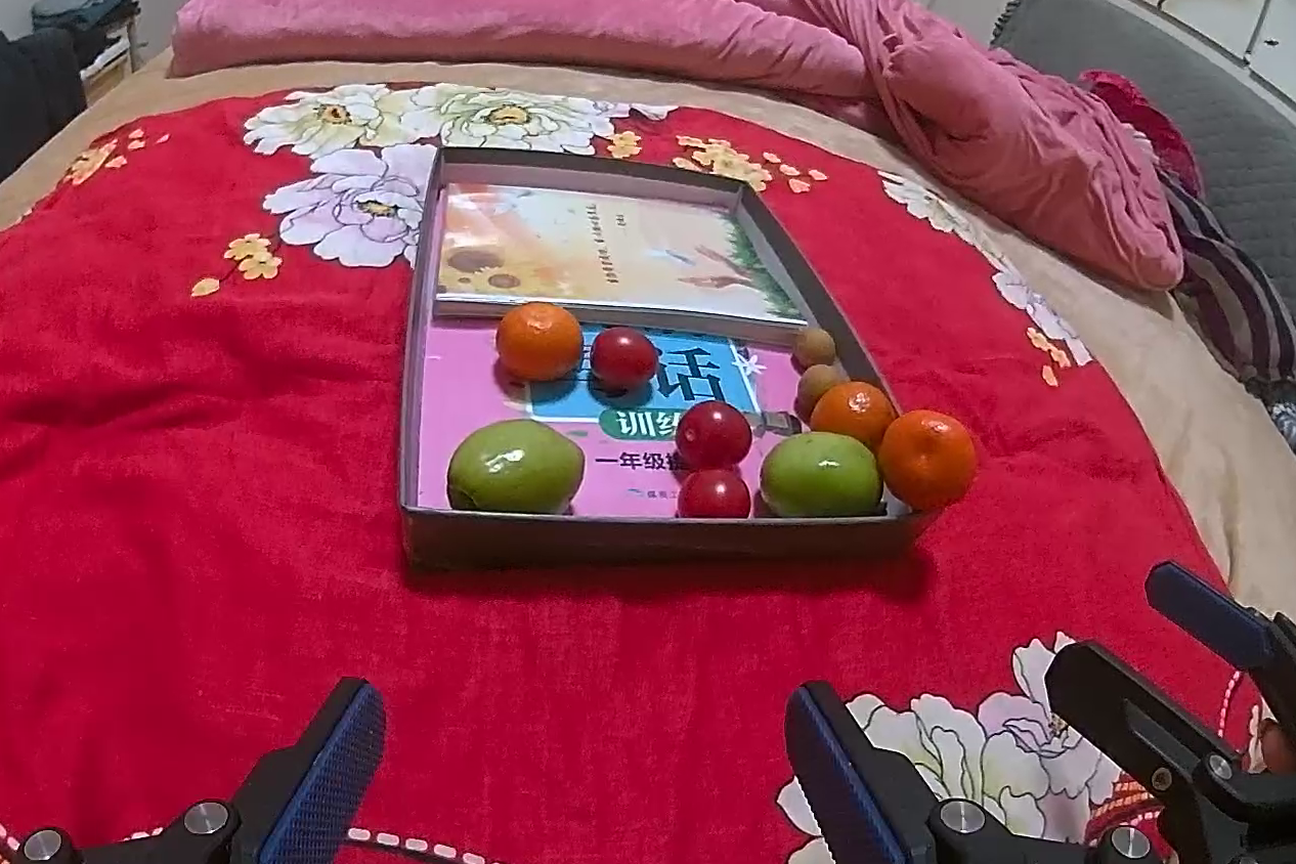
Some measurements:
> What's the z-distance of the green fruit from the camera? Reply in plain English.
Somewhere near 20.8 centimeters.
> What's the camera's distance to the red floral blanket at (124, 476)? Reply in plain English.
Depth: 21.3 centimeters.
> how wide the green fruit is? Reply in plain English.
It's about 3.3 centimeters across.
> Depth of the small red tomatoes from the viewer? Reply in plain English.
Roughly 25.3 centimeters from the viewpoint.
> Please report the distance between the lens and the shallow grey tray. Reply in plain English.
It's roughly 22.0 centimeters from the lens.
